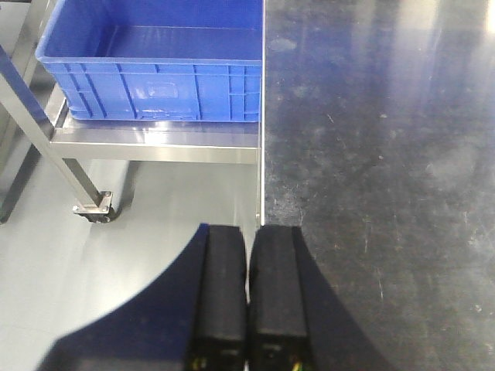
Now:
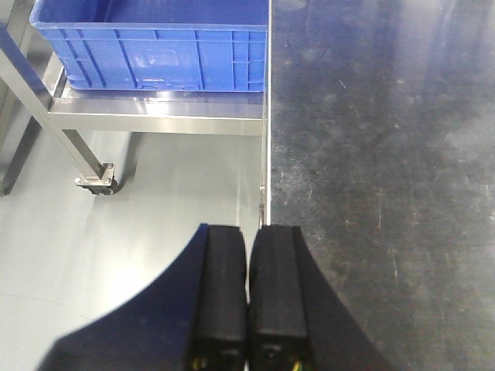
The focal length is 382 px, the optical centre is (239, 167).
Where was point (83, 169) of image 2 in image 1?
[81, 197]
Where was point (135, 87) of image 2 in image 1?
[135, 118]
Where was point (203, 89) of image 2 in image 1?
[200, 119]
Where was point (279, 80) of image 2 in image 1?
[272, 114]
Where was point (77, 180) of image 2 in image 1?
[75, 208]
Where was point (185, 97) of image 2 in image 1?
[183, 126]
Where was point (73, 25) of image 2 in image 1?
[77, 59]
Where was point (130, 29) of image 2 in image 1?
[131, 63]
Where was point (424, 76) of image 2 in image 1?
[405, 111]
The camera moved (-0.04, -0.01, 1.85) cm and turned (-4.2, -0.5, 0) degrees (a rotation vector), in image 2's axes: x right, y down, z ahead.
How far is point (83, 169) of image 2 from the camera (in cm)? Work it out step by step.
Match in image 1: (81, 197)
Lens distortion: small
Without the rotation = (81, 197) rotated by (4.2, 0.5, 0) degrees = (85, 169)
Shift in x = 85 - 83 = 2 px, too small to triangulate
Estimated depth ≈ 100.2 cm
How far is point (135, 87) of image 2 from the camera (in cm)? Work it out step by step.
Match in image 1: (135, 118)
Lens distortion: small
Without the rotation = (135, 118) rotated by (4.2, 0.5, 0) degrees = (137, 89)
Shift in x = 137 - 135 = 2 px, too small to triangulate
Estimated depth ≈ 79.7 cm
